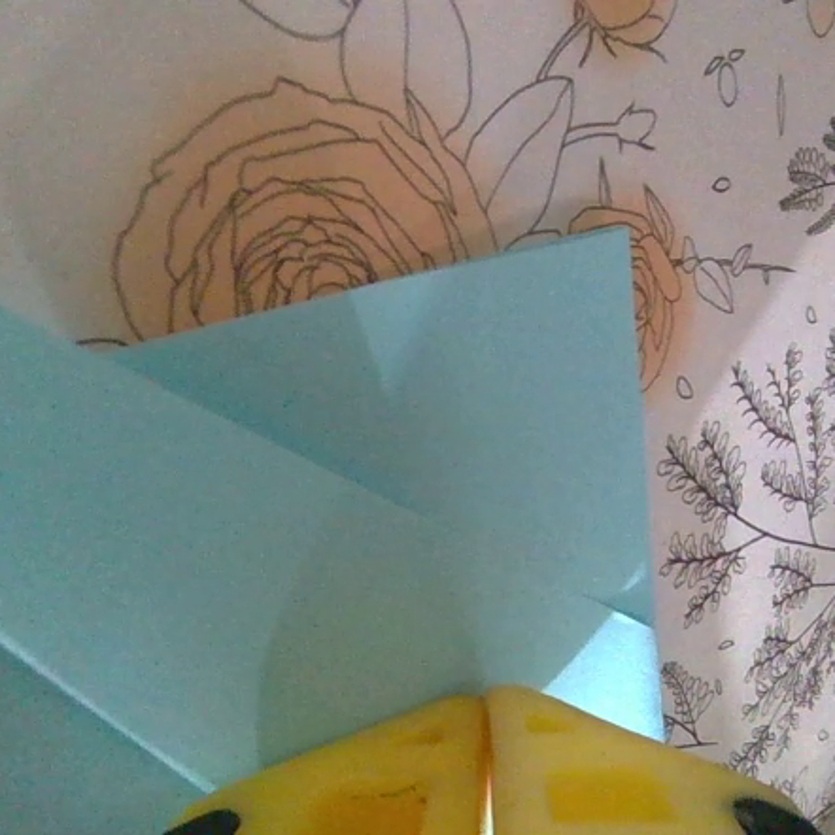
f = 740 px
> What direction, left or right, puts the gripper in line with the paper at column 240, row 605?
Left.
